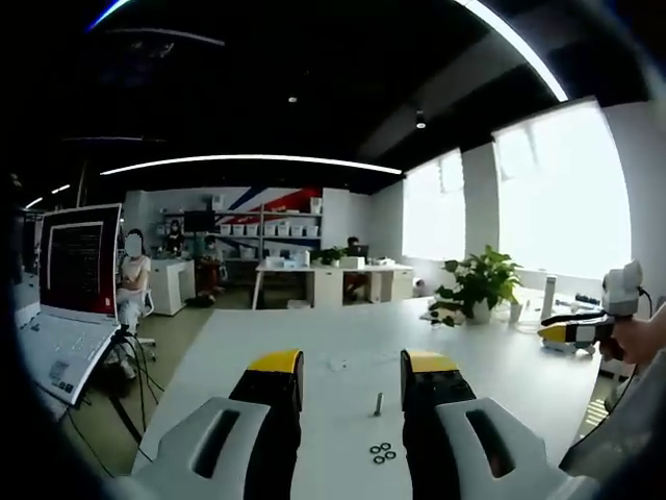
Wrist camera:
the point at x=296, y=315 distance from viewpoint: 98.9 cm
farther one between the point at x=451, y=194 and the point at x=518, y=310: the point at x=451, y=194
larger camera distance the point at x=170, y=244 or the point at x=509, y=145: the point at x=170, y=244
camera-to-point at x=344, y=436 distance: 28.5 cm
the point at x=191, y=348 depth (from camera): 51.8 cm
